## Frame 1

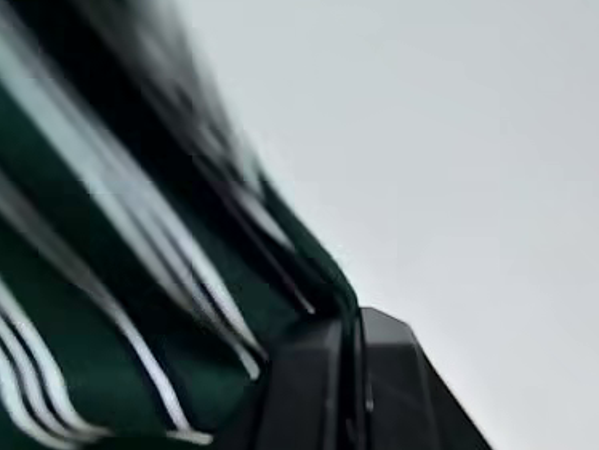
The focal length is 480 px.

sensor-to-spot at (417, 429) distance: 6.0 cm
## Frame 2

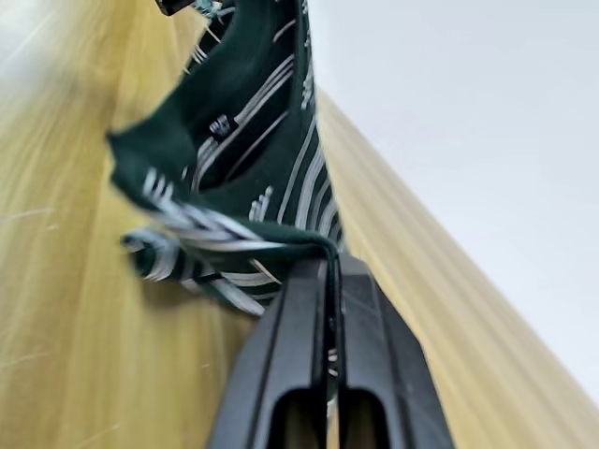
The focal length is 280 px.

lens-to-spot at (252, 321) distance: 21.6 cm
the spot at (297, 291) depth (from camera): 7.4 cm
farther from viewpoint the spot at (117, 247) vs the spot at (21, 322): the spot at (117, 247)
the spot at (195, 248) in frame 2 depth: 9.5 cm
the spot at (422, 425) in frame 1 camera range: 6.0 cm
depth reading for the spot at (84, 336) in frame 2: 15.7 cm
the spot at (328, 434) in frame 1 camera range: 6.0 cm
